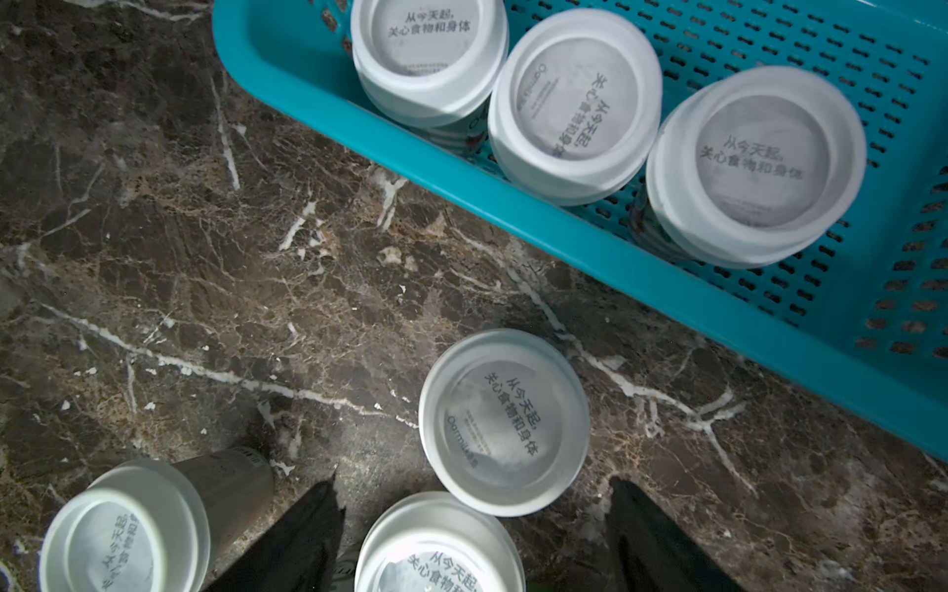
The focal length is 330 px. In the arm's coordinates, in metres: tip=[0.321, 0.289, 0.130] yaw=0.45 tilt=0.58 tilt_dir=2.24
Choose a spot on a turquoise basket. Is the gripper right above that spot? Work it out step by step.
Turquoise basket: at (841, 315)
Spot straight below the gripper: (486, 441)
Error right in the image: about 0.193 m
Error up in the image: about 0.055 m
Image right, in the arm's axes = (cos(yaw), sin(yaw)) = (cos(0.45), sin(0.45)) = (0.900, 0.435)
Image up, in the arm's axes = (-sin(yaw), cos(yaw)) = (-0.435, 0.900)
Move = error right * image right + error up * image up = 0.193 * (0.900, 0.435) + 0.055 * (-0.435, 0.900) = (0.150, 0.133) m
Goal = tip + move = (0.321, 0.289) + (0.150, 0.133) = (0.471, 0.422) m
Length of the move = sqrt(0.150^2 + 0.133^2) = 0.200 m
Lined up (within 0.02 m)? 0.200 >= 0.02, so no
